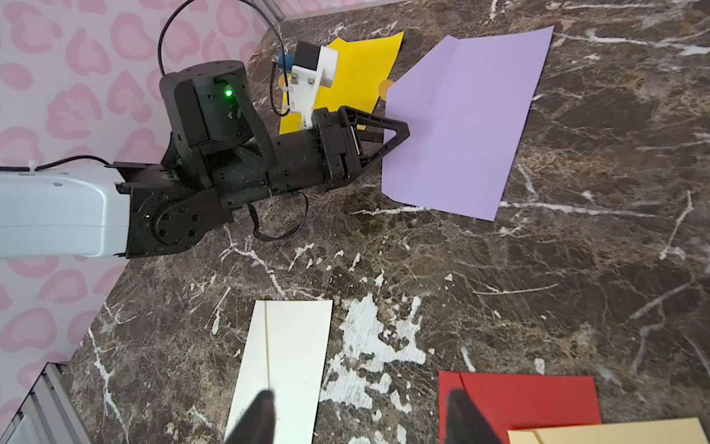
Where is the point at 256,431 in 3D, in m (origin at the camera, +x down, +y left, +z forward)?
(0.041, 0.021, 0.080)

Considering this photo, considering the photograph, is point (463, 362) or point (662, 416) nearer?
point (662, 416)

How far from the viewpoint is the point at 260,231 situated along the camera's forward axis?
49.6 centimetres

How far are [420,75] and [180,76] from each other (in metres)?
0.268

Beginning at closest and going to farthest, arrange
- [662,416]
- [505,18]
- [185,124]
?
[662,416], [185,124], [505,18]

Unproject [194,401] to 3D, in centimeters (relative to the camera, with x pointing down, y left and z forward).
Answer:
(19.0, 18.4, 43.6)

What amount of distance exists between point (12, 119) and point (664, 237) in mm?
781

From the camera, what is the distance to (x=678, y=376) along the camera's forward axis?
0.787 feet

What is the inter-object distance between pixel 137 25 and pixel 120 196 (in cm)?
48.4

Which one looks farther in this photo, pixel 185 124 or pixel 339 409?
pixel 339 409

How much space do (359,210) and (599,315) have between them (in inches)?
9.66

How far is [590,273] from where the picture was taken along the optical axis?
28.7 cm

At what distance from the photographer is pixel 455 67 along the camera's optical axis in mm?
442

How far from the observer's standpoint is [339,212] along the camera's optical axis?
1.455 feet

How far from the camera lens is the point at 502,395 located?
0.284m

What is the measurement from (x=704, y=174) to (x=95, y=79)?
770 millimetres

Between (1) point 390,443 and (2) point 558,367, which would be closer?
(2) point 558,367

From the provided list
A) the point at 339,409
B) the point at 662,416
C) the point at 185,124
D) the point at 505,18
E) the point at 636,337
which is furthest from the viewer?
the point at 505,18

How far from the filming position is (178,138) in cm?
31.4

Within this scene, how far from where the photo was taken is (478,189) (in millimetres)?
361

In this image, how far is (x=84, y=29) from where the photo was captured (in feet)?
1.837

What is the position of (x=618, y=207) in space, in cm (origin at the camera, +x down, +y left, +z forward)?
(-1.2, -21.2, 29.5)

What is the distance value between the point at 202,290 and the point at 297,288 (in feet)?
0.543
